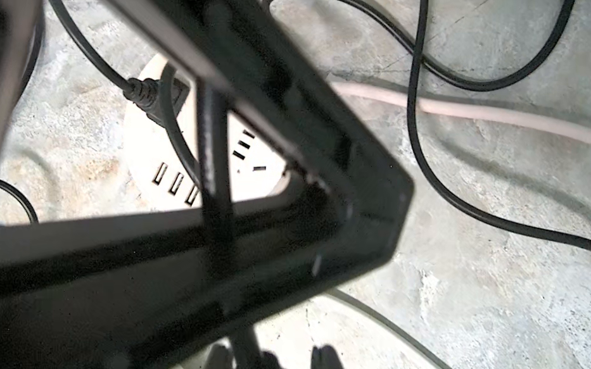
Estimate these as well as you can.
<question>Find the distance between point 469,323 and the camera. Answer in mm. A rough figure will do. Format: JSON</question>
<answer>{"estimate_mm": 244}</answer>
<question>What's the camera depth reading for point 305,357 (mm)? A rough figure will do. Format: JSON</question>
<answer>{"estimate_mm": 257}</answer>
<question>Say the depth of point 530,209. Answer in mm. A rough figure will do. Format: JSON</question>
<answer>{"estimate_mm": 241}</answer>
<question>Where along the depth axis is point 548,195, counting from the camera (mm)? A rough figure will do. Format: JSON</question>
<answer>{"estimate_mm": 240}</answer>
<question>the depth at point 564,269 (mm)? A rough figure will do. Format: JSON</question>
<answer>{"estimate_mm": 237}</answer>
